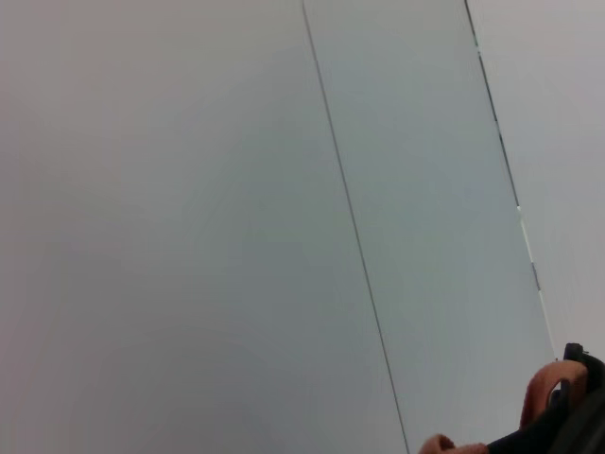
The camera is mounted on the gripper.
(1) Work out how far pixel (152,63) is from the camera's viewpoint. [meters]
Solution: Approx. 0.552 meters.
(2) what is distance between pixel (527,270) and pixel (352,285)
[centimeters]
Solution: Approx. 40.3 centimeters.
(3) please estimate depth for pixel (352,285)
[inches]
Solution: Approx. 26.5 inches.
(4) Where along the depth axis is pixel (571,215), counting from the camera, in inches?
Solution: Approx. 35.5 inches.
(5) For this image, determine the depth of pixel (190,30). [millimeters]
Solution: Approx. 584 millimeters.
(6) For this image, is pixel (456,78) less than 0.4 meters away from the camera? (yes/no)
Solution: No.
